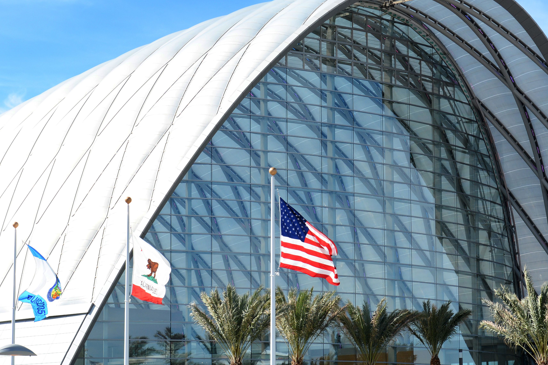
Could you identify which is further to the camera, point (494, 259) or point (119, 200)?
point (494, 259)

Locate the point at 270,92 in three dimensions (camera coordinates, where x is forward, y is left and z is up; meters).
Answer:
(58.99, 0.21, 5.59)

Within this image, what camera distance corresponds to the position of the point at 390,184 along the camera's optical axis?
62.7 m

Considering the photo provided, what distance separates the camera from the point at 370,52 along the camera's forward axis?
64876mm

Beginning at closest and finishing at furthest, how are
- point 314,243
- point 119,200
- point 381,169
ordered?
point 314,243 → point 119,200 → point 381,169

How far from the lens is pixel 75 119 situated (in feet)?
202

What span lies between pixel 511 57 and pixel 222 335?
30.2 metres

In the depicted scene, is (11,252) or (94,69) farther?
(94,69)

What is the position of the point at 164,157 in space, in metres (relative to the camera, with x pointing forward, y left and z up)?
(54.06, 6.26, 1.44)

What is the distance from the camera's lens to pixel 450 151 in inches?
2652

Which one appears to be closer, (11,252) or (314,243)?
(314,243)

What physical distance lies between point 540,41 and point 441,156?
1041 cm

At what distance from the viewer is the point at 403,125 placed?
64.9 metres

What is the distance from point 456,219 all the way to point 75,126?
26761 mm

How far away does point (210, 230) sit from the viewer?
55065mm

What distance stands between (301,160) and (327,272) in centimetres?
3725

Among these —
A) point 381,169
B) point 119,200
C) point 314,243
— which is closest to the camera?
point 314,243

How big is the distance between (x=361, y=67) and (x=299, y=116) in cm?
681

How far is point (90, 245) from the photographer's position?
51770 millimetres

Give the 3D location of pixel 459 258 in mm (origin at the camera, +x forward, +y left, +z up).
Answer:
(65011, -12781, -5218)

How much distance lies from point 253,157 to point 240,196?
261 centimetres

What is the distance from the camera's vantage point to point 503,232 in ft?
231

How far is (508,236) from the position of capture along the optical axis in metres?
70.9
